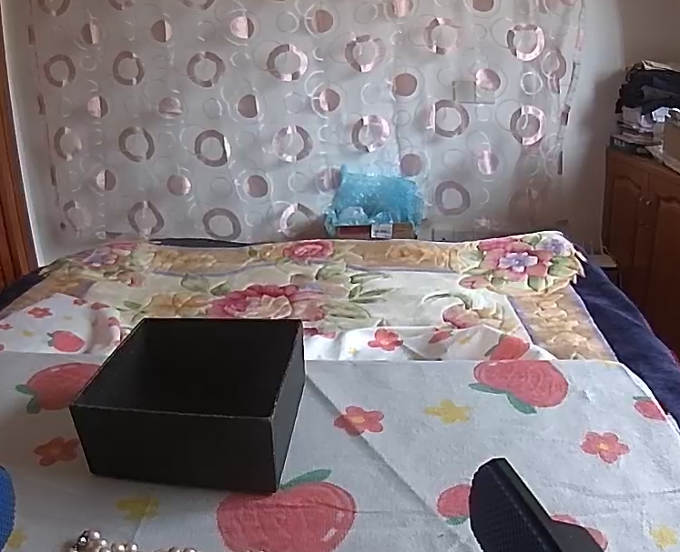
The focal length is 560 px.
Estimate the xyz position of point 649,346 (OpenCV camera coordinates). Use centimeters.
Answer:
(64.5, 13.2, 102.6)

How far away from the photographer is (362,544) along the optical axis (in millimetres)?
281

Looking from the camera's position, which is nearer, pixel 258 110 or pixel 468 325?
pixel 468 325

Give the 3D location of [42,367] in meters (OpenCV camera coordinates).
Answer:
(-0.272, 0.084, 0.460)

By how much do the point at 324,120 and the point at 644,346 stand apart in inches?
59.68

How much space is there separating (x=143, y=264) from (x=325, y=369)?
114.8 cm

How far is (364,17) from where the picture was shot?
200.7cm

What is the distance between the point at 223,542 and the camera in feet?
0.918

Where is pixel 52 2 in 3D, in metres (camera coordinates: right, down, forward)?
(-1.157, -1.193, 1.943)

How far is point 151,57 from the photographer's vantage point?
204.8cm

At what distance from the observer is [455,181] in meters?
2.202

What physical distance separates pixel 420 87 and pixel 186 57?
92.3 centimetres

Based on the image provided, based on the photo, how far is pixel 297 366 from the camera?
38.4 cm

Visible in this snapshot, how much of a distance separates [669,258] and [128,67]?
215.4cm

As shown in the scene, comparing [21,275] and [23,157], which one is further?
[23,157]

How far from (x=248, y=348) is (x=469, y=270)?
3.563ft

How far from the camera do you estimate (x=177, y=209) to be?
7.443 ft

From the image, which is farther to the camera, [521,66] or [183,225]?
[183,225]

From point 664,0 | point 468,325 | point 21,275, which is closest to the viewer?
point 468,325

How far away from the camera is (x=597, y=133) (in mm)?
2113

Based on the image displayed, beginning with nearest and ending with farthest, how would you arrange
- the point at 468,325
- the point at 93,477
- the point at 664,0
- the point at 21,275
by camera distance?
the point at 93,477
the point at 468,325
the point at 21,275
the point at 664,0

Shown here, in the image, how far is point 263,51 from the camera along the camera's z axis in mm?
2049

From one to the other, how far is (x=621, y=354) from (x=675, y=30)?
1.771 m
